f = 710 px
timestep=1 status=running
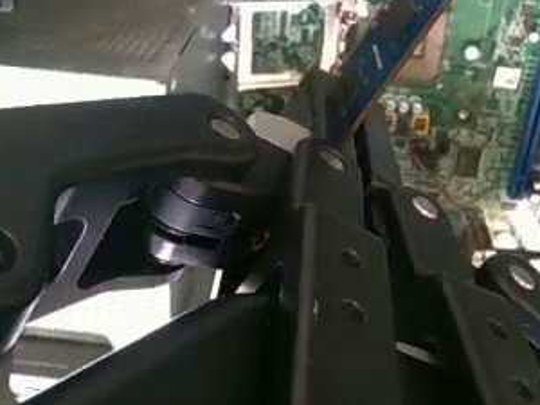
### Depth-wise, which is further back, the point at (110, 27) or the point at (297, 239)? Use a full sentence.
Seen from the camera, of the point at (110, 27) and the point at (297, 239) the further one is the point at (110, 27).

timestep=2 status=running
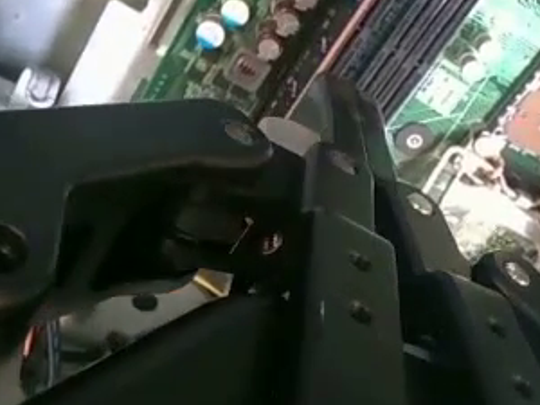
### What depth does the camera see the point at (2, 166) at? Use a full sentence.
Along the camera's viewing axis, the point at (2, 166) is 8.1cm out.

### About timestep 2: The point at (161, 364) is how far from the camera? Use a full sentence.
The distance from the camera to the point at (161, 364) is 7.5cm.

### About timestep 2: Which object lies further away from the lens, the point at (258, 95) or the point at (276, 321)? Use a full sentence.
Of the point at (258, 95) and the point at (276, 321), the one with the larger depth is the point at (258, 95).

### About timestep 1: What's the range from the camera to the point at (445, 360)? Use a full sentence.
Looking through the camera, the point at (445, 360) is about 8.8cm away.

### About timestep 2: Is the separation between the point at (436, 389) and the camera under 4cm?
nope

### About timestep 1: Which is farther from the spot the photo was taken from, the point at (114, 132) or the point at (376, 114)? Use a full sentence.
Depth comparison of the point at (114, 132) and the point at (376, 114): the farther is the point at (376, 114).

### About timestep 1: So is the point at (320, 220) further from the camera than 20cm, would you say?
nope

